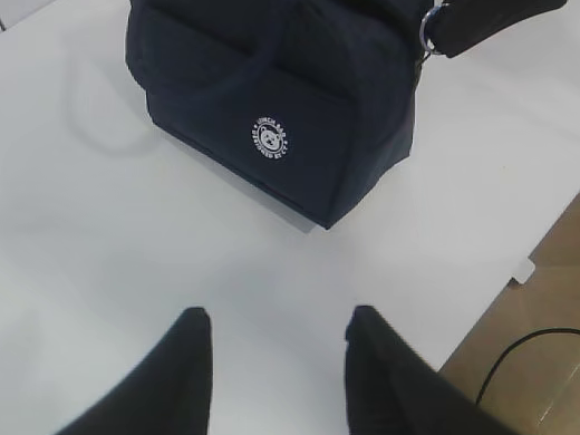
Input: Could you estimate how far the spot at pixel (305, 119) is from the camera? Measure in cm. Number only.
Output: 37.8
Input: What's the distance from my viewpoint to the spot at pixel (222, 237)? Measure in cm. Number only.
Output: 47.0
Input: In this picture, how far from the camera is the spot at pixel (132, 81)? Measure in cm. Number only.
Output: 55.9
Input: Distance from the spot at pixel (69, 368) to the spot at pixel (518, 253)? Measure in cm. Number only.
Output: 36.8
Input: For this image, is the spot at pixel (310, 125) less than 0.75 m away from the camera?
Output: Yes
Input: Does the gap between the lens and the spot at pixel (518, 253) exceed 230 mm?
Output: Yes
